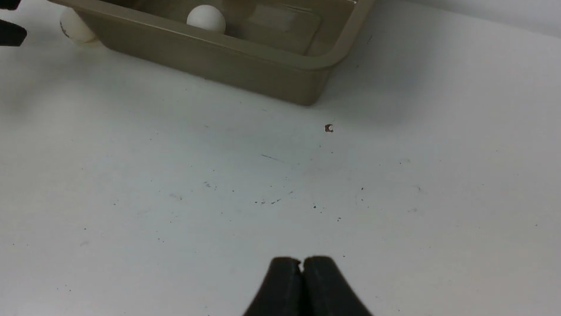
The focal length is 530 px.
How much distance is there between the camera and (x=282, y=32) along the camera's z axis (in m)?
0.585

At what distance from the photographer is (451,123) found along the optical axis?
0.511m

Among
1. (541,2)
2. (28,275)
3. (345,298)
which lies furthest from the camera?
(541,2)

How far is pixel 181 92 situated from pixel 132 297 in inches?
8.40

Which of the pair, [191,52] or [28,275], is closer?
[28,275]

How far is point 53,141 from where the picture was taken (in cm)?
51.1

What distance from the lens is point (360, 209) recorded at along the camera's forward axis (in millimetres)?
461

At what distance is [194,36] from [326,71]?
116mm

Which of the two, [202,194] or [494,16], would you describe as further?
[494,16]

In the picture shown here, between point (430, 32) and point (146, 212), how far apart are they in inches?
13.89

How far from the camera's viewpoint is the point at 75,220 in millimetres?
462

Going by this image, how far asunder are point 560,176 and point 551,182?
0.43 inches

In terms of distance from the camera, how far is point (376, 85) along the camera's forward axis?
540mm

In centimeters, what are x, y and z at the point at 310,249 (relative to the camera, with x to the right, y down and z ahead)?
(2.5, 7.5, 44.1)

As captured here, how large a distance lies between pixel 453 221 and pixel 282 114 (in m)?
0.187

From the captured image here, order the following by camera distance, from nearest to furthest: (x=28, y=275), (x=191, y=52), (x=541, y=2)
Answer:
(x=28, y=275) → (x=191, y=52) → (x=541, y=2)

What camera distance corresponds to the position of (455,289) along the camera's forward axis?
41.9 centimetres

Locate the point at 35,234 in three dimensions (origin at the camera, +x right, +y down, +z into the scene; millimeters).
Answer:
(-207, 64, 455)

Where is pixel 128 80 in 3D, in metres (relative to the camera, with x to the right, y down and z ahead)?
(-0.156, -0.080, 0.553)

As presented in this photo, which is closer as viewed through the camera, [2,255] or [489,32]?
[2,255]

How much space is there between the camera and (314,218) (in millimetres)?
457

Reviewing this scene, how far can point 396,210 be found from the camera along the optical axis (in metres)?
0.460

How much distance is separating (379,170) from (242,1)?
268mm
